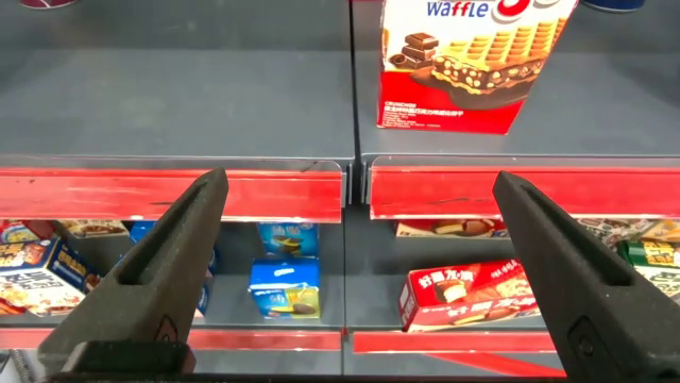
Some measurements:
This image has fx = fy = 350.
Q1. Which has more distance from the camera: the point at (x=567, y=302) or the point at (x=145, y=192)?
A1. The point at (x=145, y=192)

Q2. Quick one: depth of the point at (x=7, y=116) (cm)?
A2. 26.9 centimeters

Q3. Depth of the point at (x=302, y=148) from the viewer (cm)?
A3. 25.0 centimeters

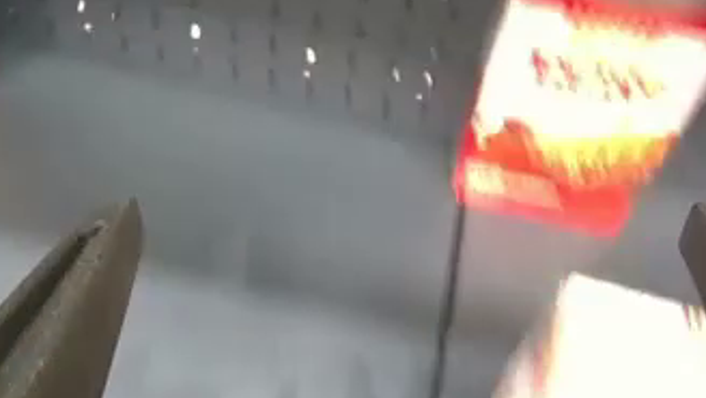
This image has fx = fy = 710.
Q4. Quick one: depth of the point at (x=132, y=104) (cm)?
A4. 46.7 centimeters

Q5. Depth of the point at (x=379, y=134) from the viewer (cm)?
A5. 47.3 centimeters

